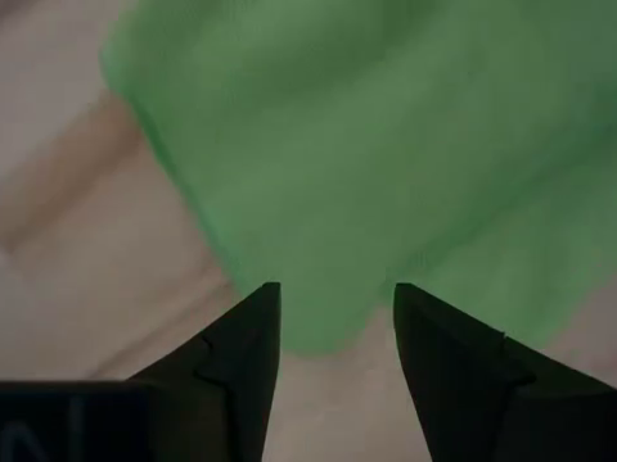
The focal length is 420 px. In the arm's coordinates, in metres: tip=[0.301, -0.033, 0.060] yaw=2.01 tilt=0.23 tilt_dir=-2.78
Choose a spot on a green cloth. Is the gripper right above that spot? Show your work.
Green cloth: at (450, 145)
Where the gripper would land: (327, 260)
Offset right in the image ≈ 0.050 m
Offset up in the image ≈ 0.048 m
Image right, in the arm's axes = (cos(yaw), sin(yaw)) = (cos(2.01), sin(2.01)) = (-0.425, 0.905)
Image up, in the arm's axes = (-sin(yaw), cos(yaw)) = (-0.905, -0.425)
Move = offset right × image right + offset up × image up = 0.050 × (-0.425, 0.905) + 0.048 × (-0.905, -0.425) = (-0.065, 0.025) m
Target = tip + move = (0.301, -0.033) + (-0.065, 0.025) = (0.236, -0.008) m
Distance to move = √((-0.065)² + 0.025²) = 0.070 m
Lined up (within 0.02 m)? 0.070 ≥ 0.02, so no
